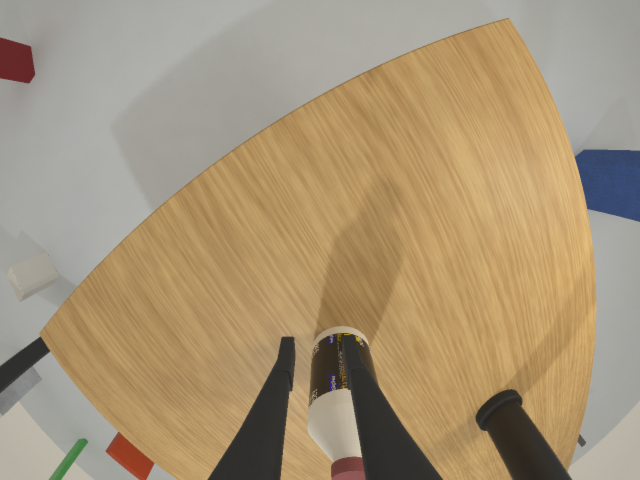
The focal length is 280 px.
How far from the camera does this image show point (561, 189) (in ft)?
0.88

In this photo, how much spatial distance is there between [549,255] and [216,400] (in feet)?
1.71

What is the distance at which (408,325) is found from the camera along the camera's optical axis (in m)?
0.31

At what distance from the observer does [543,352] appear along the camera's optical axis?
0.33 m

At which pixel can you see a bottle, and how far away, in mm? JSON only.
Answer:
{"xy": [336, 403], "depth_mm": 195}

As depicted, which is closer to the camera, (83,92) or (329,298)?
(329,298)

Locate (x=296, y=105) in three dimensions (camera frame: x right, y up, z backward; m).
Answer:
(-0.084, 0.481, -0.914)

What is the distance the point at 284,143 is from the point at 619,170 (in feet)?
4.23

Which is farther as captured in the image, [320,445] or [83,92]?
[83,92]

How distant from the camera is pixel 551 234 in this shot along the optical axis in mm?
284

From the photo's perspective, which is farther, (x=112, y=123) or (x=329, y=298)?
(x=112, y=123)

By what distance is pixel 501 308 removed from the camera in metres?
0.31

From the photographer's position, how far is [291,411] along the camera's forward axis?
0.35 m

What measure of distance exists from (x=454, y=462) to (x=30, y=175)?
221.4 cm

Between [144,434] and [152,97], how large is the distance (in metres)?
1.16

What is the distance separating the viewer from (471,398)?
1.137ft

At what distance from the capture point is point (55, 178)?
38.09 inches

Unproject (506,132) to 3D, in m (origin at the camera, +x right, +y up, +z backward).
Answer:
(0.217, 0.125, -0.257)
